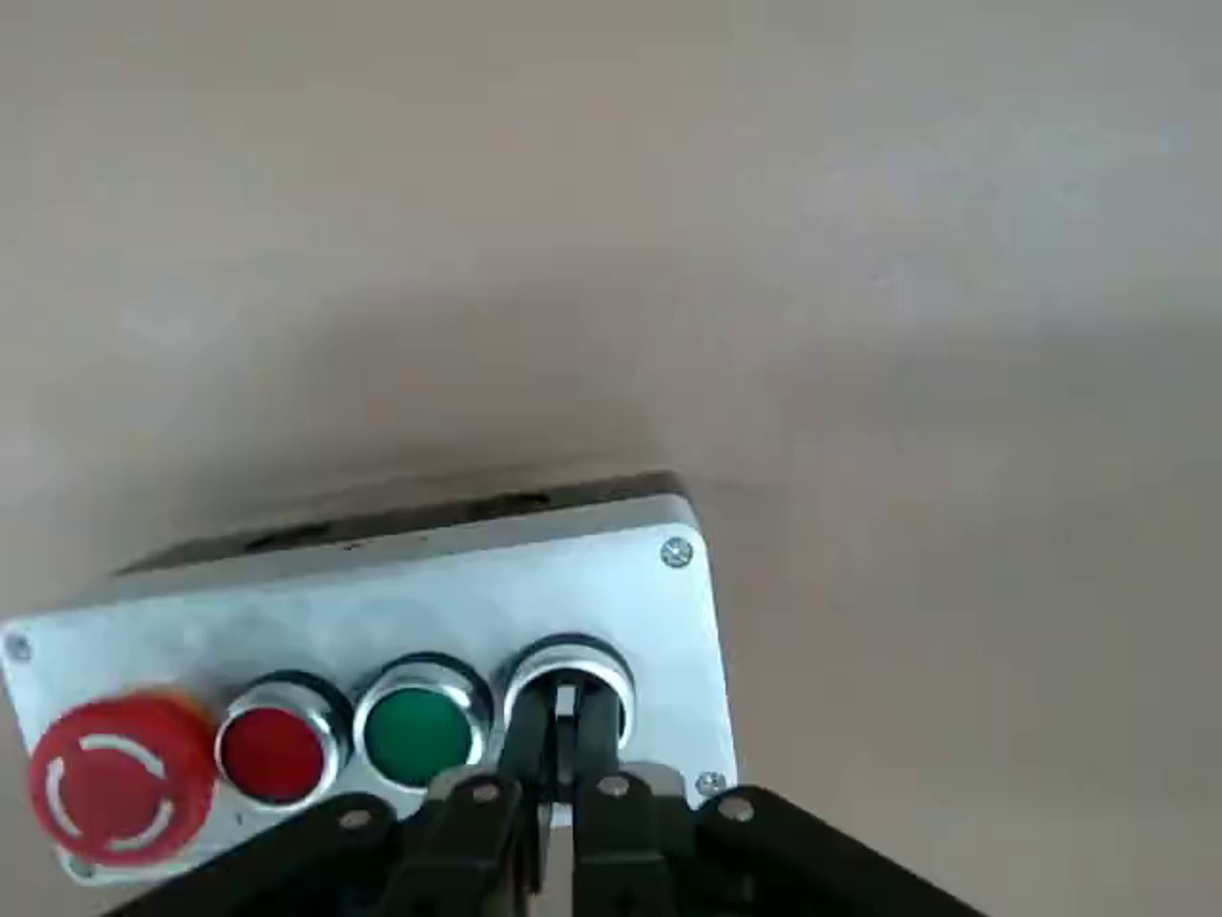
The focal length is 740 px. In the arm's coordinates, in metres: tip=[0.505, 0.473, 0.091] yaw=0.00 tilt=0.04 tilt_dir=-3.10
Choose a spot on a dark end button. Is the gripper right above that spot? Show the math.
Dark end button: at (568, 694)
Where the gripper would land: (595, 608)
Error right in the image ≈ -0.001 m
Error up in the image ≈ 0.007 m (as if seen from straight overhead; perspective puts the point's pixel below the landing spot)
Image right, in the arm's axes = (cos(yaw), sin(yaw)) = (cos(0.00), sin(0.00)) = (1.000, 0.000)
Image up, in the arm's axes = (-sin(yaw), cos(yaw)) = (0.000, 1.000)
Move = error right × image right + error up × image up = -0.001 × (1.000, 0.000) + 0.007 × (0.000, 1.000) = (-0.001, 0.007) m
Target = tip + move = (0.505, 0.473) + (-0.001, 0.007) = (0.504, 0.480) m
Distance to move = √((-0.001)² + 0.007²) = 0.007 m
Lined up (within 0.02 m)? 0.007 < 0.02, so yes
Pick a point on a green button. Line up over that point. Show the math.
Green button: at (422, 726)
Where the gripper would land: (595, 608)
Error right in the image ≈ -0.031 m
Error up in the image ≈ 0.001 m
Image right, in the arm's axes = (cos(yaw), sin(yaw)) = (cos(0.00), sin(0.00)) = (1.000, 0.000)
Image up, in the arm's axes = (-sin(yaw), cos(yaw)) = (0.000, 1.000)
Move = error right × image right + error up × image up = -0.031 × (1.000, 0.000) + 0.001 × (0.000, 1.000) = (-0.031, 0.001) m
Target = tip + move = (0.505, 0.473) + (-0.031, 0.001) = (0.474, 0.474) m
Distance to move = √((-0.031)² + 0.001²) = 0.031 m
Lined up before the move (within 0.02 m)? 0.031 ≥ 0.02, so no
